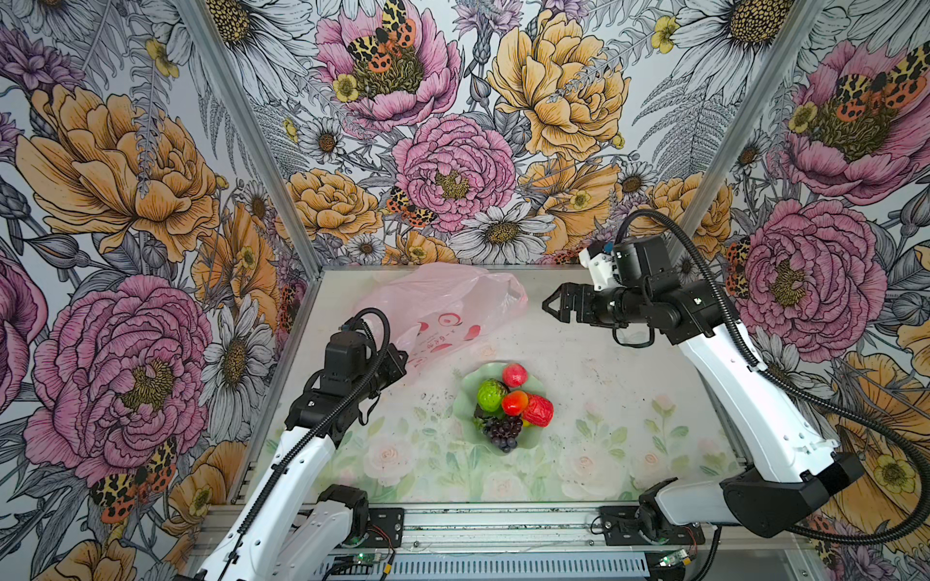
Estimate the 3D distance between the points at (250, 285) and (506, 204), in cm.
73.1
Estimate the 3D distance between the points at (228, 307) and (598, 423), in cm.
91.5
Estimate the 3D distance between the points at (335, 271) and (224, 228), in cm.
44.2
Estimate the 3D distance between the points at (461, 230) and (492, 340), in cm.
37.0
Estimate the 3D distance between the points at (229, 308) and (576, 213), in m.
0.958
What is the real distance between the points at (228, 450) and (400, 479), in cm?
40.5
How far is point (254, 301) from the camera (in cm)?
94.5
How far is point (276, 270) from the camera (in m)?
1.056
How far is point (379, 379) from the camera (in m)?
0.659
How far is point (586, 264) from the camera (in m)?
0.650
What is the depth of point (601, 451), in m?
0.859
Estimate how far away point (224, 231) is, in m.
0.836
